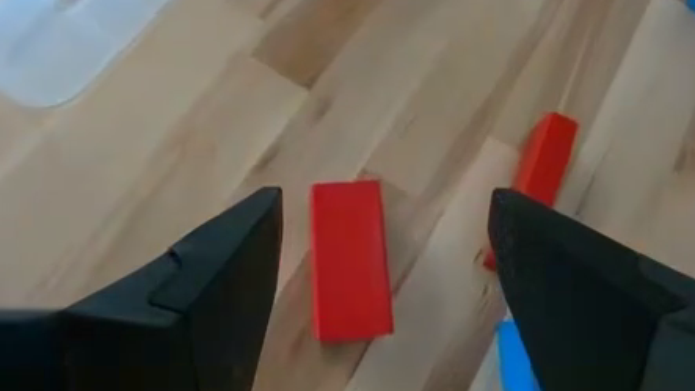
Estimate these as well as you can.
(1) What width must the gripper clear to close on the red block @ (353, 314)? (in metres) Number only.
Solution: 0.029
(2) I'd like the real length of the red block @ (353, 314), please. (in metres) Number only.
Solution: 0.060
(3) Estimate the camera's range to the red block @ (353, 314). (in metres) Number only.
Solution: 0.190
